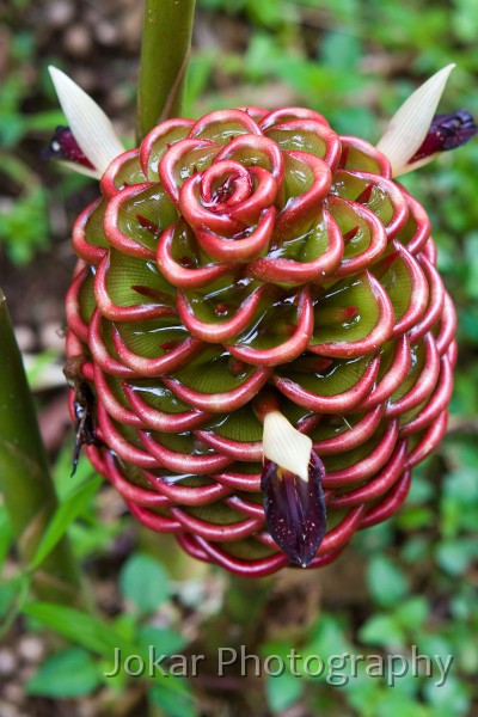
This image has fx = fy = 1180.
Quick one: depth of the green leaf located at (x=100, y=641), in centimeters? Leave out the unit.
32.3
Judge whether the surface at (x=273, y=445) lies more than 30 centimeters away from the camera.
No
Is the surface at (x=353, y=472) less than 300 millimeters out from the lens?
Yes
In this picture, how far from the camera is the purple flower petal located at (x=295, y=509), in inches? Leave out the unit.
9.3
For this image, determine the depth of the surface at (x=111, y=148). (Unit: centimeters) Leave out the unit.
27.6
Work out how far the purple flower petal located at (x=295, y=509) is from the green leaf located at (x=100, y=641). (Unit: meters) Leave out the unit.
0.110
